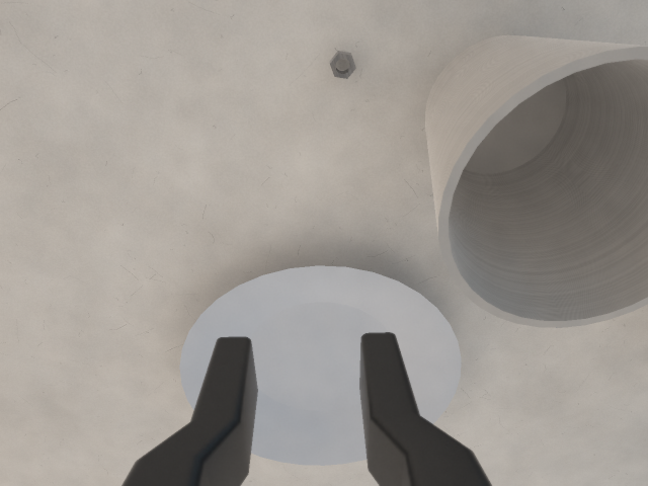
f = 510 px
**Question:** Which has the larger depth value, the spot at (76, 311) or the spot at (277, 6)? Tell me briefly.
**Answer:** The spot at (76, 311) is the farther one.

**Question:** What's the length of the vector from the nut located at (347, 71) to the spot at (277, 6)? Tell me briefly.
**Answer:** Looks like 3.7 centimetres.

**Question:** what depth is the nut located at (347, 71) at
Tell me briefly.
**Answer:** The nut located at (347, 71) sits about 21.2 centimetres away.

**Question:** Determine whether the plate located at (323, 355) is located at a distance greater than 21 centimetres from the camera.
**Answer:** Yep.

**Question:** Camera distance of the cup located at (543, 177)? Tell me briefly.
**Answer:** Depth: 22.4 centimetres.

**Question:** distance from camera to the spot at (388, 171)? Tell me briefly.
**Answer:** Its depth is about 24.1 centimetres.

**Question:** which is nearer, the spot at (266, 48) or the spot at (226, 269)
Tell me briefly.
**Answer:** Pretty sure it's the spot at (266, 48).

